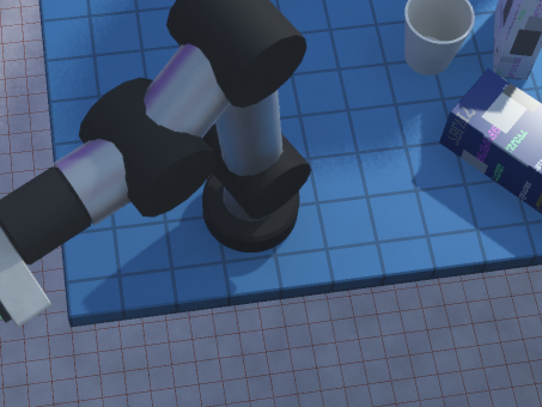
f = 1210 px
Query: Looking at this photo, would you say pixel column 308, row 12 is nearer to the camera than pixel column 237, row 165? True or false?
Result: false
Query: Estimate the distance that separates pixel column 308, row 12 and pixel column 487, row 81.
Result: approx. 0.24m
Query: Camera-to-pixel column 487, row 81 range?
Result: approx. 1.29m
